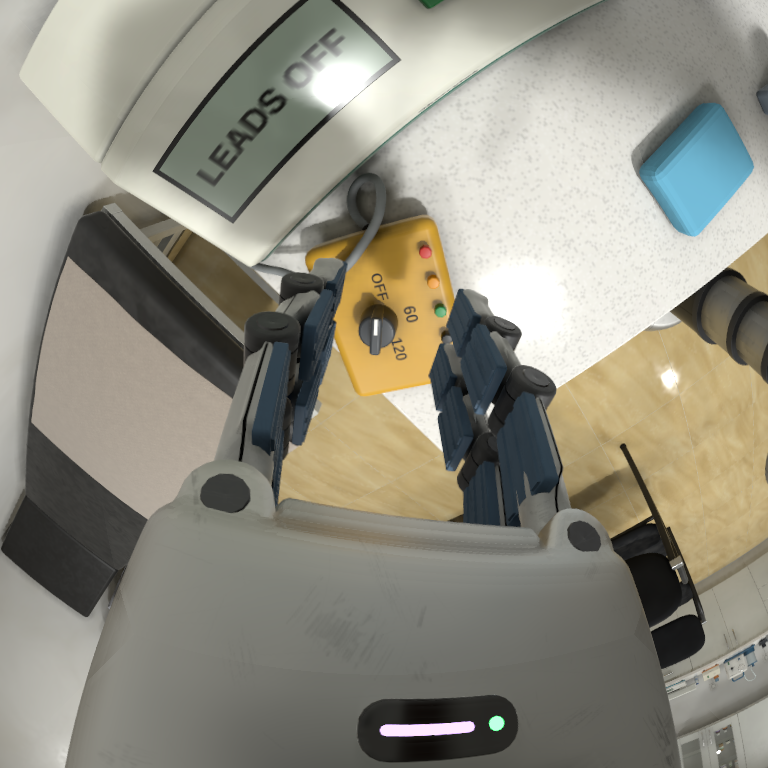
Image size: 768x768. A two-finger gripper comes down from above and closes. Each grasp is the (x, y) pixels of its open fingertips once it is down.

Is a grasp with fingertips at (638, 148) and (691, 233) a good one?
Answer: Yes

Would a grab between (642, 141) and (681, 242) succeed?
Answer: Yes

